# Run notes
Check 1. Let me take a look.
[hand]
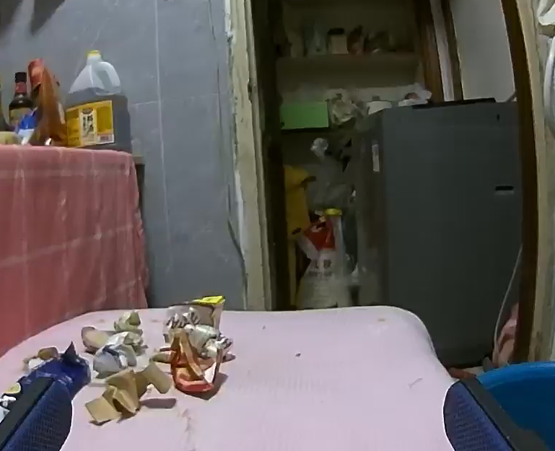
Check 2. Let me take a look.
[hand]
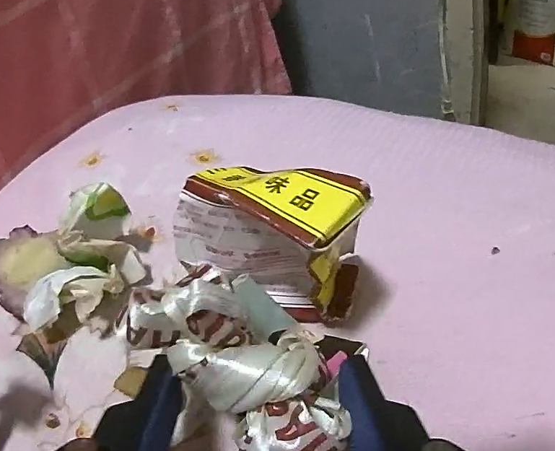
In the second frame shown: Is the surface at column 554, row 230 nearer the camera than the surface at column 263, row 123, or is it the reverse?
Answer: The surface at column 554, row 230.
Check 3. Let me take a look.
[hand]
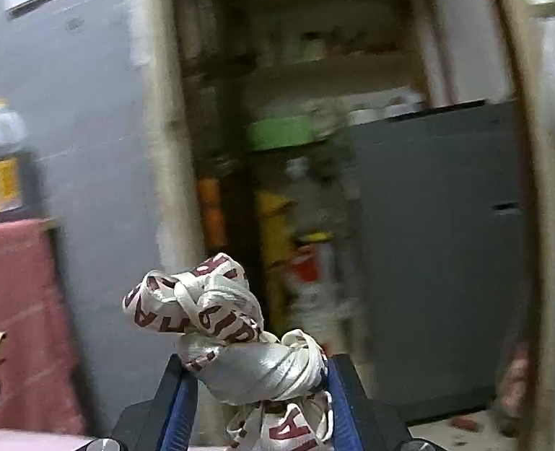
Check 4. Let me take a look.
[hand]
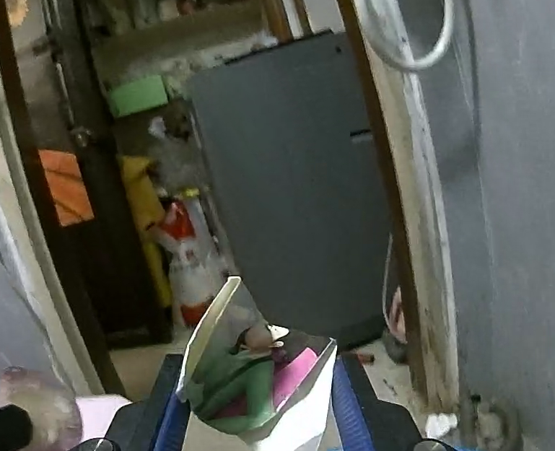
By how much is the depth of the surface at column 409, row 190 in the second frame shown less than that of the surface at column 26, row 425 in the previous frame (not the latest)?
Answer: 387 mm.
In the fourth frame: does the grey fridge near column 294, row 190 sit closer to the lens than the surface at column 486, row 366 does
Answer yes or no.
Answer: No.
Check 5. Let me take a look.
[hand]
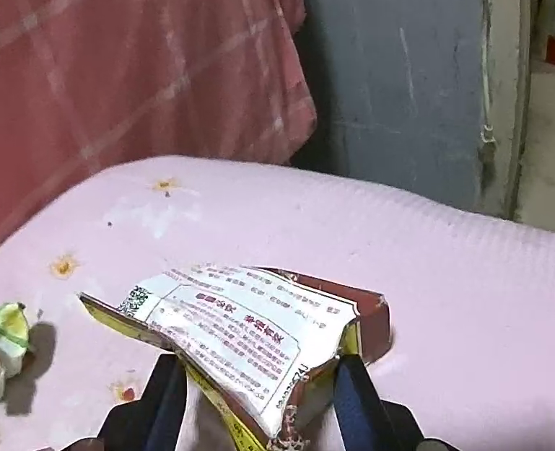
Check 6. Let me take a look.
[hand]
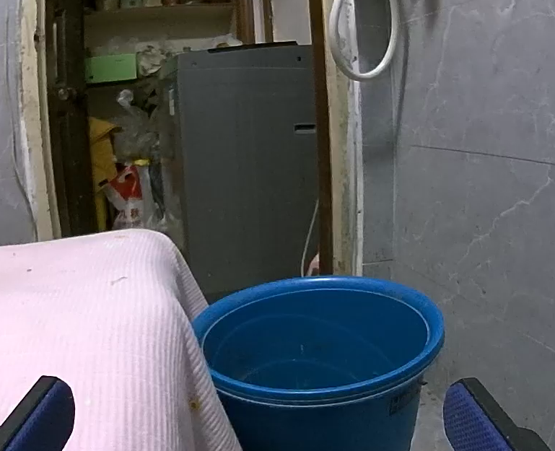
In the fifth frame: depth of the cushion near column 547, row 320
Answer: 126 mm.
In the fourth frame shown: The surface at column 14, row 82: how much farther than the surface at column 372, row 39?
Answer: 136 mm.
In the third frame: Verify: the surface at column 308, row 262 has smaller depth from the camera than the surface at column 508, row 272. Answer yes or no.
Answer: No.
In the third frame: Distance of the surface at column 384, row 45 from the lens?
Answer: 1923 mm.
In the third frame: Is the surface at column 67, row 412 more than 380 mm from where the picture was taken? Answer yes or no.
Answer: Yes.
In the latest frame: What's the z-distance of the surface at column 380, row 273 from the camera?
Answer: 1141 mm.
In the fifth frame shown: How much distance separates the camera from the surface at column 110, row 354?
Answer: 151 mm.
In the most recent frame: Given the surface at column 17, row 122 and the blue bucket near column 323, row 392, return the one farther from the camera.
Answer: The surface at column 17, row 122.
